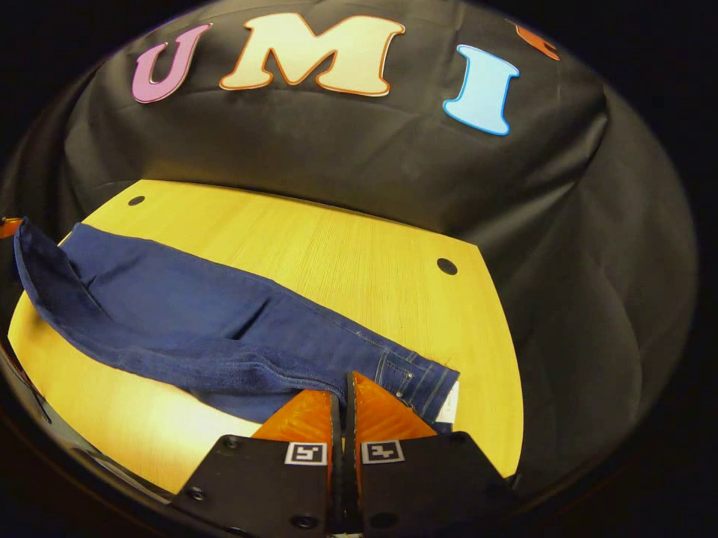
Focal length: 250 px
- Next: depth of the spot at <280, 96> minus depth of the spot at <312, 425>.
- 26.9cm.
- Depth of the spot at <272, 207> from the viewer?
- 56.8cm.
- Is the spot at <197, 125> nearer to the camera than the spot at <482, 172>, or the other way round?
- The spot at <197, 125>.
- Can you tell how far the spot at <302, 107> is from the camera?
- 38.6cm.
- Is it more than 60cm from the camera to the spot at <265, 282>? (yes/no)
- No.
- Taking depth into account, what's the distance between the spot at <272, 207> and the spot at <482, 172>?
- 54.6cm.
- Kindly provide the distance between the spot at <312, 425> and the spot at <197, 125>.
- 65.9cm.
